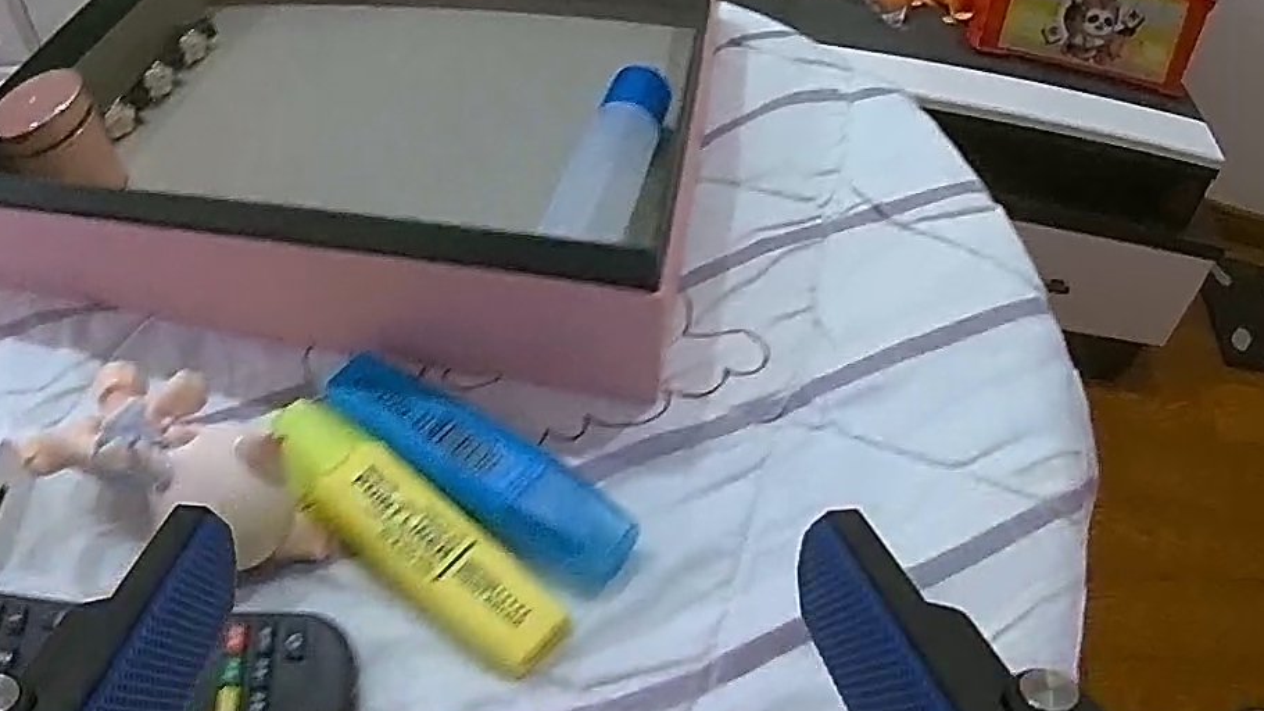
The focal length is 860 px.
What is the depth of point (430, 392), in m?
0.244
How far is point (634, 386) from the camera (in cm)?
24.6
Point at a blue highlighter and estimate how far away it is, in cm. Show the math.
Position in the image: (487, 465)
Opposite edges: (455, 502), (510, 427)
Size in pixels = sqrt((510 - 455)^2 + (502 - 427)^2) = 93 px
Actual size: about 2.5 cm
Distance = focal length * actual size / size in pixels = 860 * 2.5 / 93 = 23.1 cm
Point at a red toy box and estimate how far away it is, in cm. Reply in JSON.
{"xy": [1084, 0], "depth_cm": 82.3}
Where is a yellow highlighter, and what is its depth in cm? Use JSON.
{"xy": [425, 535], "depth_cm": 21.1}
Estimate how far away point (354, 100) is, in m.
0.365
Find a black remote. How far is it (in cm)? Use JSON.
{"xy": [265, 701], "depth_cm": 18.4}
